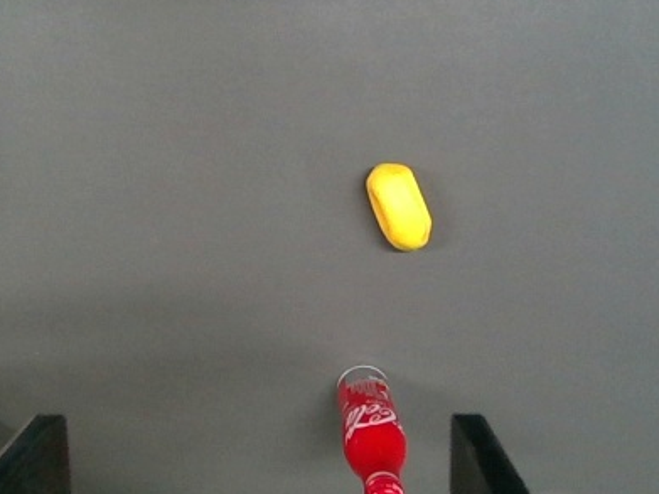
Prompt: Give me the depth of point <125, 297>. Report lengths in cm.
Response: Roughly 62.2 cm.

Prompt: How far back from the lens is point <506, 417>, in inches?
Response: Roughly 26.5 in.

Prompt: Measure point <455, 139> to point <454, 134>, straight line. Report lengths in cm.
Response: Roughly 0.5 cm.

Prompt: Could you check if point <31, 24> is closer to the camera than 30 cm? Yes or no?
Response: No.

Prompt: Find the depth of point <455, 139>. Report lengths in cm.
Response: Roughly 60.5 cm.

